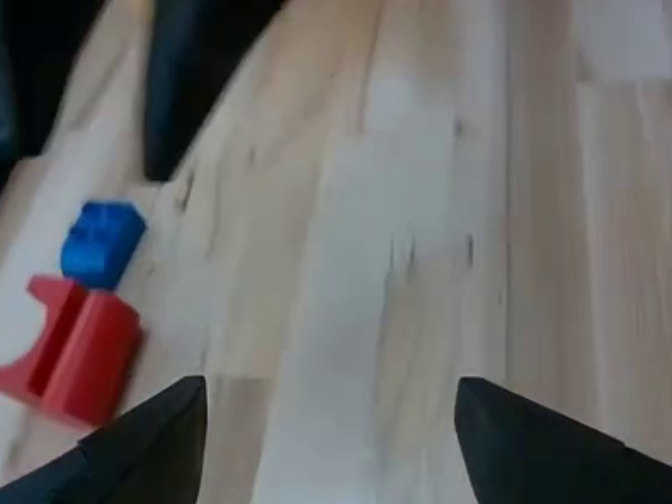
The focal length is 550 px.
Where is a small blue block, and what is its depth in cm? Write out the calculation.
Location: (101, 240)
Edges: (70, 226), (131, 257)
Apparent span = √((131 − 70)² + (257 − 226)²) = 68 px
Actual span ≈ 3.7 cm
Depth = focal length × actual span ÷ apparent span = 550 × 3.7 ÷ 68 = 29.9 cm
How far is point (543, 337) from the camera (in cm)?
22.8
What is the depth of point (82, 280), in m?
0.304
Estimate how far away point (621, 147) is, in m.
0.262
